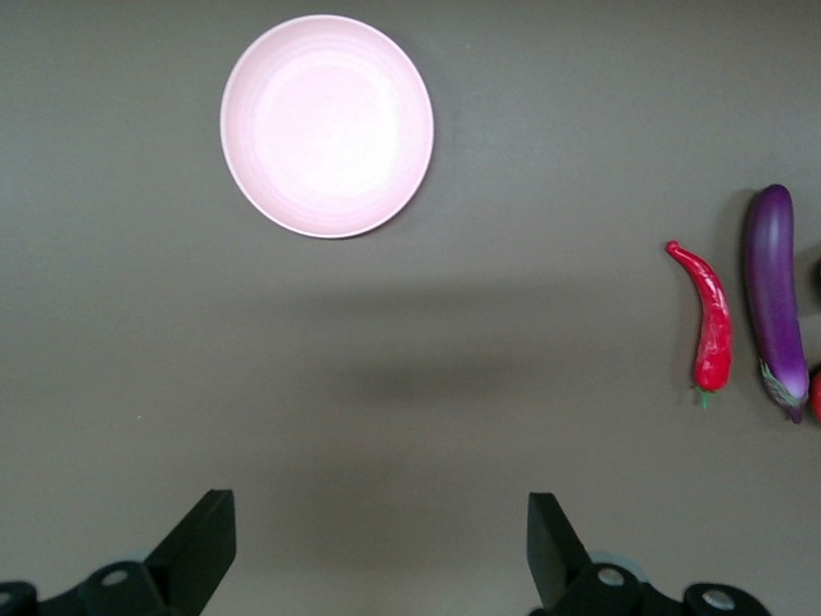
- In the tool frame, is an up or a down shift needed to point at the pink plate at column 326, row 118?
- It's up in the gripper's frame.
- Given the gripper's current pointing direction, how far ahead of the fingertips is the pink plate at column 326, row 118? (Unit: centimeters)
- The pink plate at column 326, row 118: 33.0 cm.
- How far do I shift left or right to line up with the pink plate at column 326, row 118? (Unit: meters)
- That's 0.074 m left.
